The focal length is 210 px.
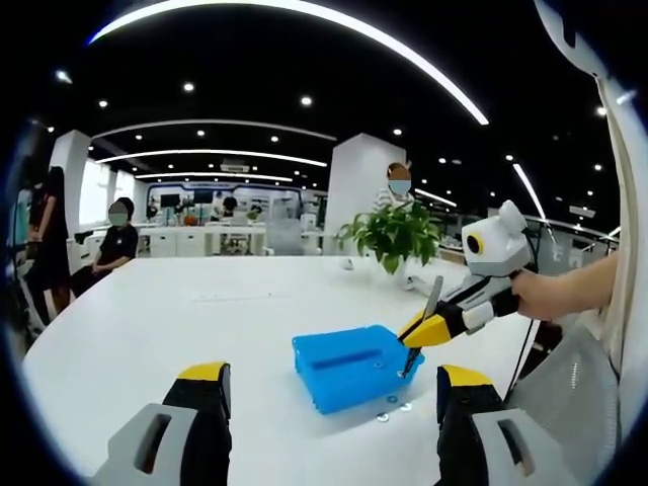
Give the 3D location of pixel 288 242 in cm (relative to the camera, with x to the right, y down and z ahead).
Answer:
(-52.2, -23.1, 225.5)

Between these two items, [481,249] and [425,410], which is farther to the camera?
[425,410]

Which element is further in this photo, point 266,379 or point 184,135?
point 184,135

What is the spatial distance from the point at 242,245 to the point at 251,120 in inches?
106.63

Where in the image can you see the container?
(344, 368)

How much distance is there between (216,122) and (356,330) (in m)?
4.078

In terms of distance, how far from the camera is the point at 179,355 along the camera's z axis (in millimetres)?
264

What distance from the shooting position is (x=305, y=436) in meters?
0.182

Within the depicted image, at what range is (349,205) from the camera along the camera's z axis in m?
3.190

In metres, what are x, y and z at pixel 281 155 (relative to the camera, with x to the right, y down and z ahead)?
(-1.279, -2.539, 4.433)

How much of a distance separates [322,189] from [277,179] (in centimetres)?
117.6

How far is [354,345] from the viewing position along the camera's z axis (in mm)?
350

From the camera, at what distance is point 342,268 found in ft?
3.360

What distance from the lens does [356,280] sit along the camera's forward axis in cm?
84.8

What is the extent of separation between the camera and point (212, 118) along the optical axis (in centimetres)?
256.1

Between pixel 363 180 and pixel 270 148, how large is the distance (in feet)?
8.856

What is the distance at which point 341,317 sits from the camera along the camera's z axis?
515 millimetres

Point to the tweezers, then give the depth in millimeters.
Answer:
(430, 305), 215 millimeters

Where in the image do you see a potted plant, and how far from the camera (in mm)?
(395,233), 681 mm
